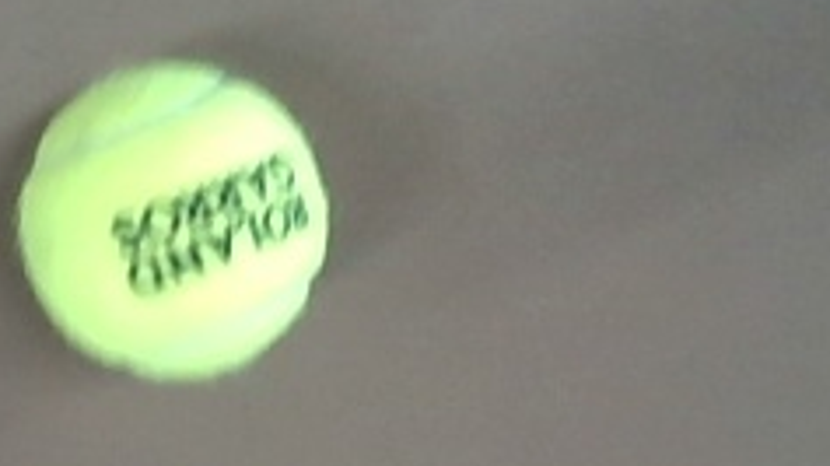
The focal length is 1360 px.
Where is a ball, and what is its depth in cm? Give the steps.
Position in the image: (169, 197)
Edges: (173, 64), (173, 380)
Apparent size = 380 - 64 = 316 px
Actual size: about 6.9 cm
Distance from the camera = focal length * actual size / apparent size = 1360 * 6.9 / 316 = 29.7 cm
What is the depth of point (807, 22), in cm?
34.2
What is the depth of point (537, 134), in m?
0.340
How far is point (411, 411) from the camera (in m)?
0.364
